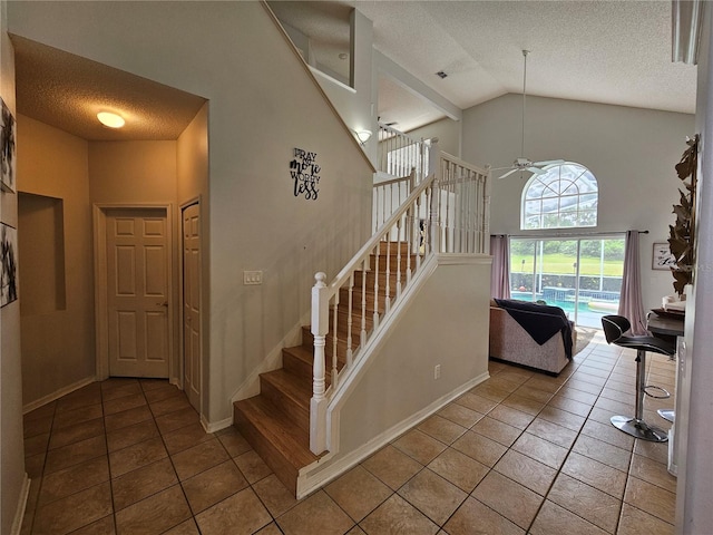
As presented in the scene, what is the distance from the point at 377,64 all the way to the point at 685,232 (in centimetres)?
583

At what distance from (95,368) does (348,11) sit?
19.9 feet

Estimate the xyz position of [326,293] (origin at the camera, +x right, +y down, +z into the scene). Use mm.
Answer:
(-184, 163, 1897)

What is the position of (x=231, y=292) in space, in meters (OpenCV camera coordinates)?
(-1.04, 0.21, 2.52)

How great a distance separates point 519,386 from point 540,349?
2.19ft

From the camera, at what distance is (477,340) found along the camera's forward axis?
343 cm

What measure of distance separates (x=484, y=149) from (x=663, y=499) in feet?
25.0

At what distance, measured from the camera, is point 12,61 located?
1.71 m

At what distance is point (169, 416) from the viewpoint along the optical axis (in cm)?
271

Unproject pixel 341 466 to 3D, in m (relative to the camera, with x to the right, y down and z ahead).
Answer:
(-0.10, 1.36, 2.09)

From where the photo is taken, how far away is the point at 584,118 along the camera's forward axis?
645 cm

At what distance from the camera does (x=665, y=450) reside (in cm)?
234

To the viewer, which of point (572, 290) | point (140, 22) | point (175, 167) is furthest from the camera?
point (572, 290)

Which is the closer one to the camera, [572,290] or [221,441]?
[221,441]

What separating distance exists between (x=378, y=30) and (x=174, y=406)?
6.26m

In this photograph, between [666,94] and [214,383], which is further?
[666,94]

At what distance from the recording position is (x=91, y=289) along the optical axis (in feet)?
10.8

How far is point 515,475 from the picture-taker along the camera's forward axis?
6.76 feet

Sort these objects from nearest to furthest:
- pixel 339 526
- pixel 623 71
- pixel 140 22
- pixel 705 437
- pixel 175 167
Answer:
pixel 705 437 → pixel 339 526 → pixel 140 22 → pixel 175 167 → pixel 623 71

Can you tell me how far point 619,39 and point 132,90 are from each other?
5.69 meters

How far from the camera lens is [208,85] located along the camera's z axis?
2352mm

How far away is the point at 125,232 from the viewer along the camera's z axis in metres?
3.39

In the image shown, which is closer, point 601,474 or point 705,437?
point 705,437
